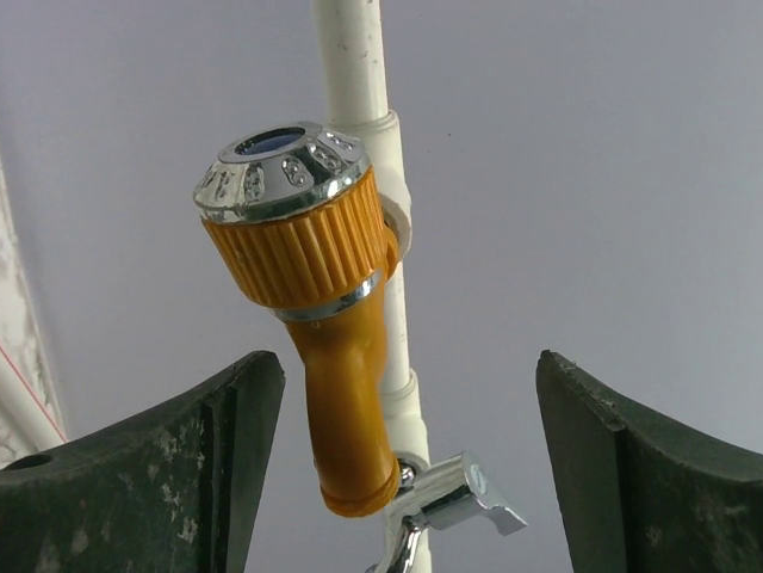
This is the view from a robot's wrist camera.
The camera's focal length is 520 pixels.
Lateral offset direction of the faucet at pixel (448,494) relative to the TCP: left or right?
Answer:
right
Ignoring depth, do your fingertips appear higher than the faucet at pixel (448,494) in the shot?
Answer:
yes
